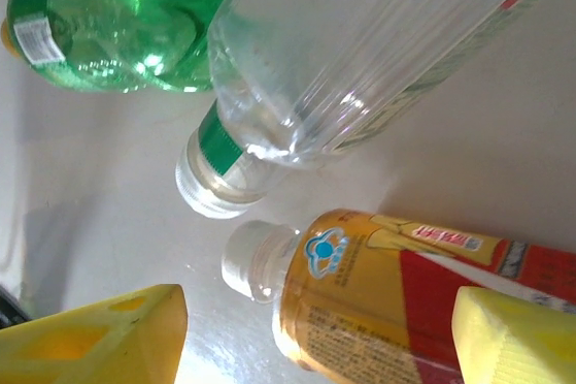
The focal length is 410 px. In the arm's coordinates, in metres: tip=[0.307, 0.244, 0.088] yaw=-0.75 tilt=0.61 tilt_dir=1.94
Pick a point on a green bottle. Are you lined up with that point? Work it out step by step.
Green bottle: at (108, 20)
Spot straight below the gripper: (375, 255)
Offset right in the picture ≈ -0.108 m
Offset up in the picture ≈ 0.072 m
Picture right, in the arm's axes = (cos(yaw), sin(yaw)) = (cos(-0.75), sin(-0.75)) = (0.732, -0.682)
Picture up, in the arm's axes = (-sin(yaw), cos(yaw)) = (0.682, 0.732)
Move = offset right · picture right + offset up · picture up = -0.108 · (0.732, -0.682) + 0.072 · (0.682, 0.732) = (-0.030, 0.126) m
Target = tip + move = (0.307, 0.244) + (-0.030, 0.126) = (0.277, 0.370) m
Distance to move = √((-0.030)² + 0.126²) = 0.130 m
Lined up (within 0.02 m)? 0.130 ≥ 0.02, so no
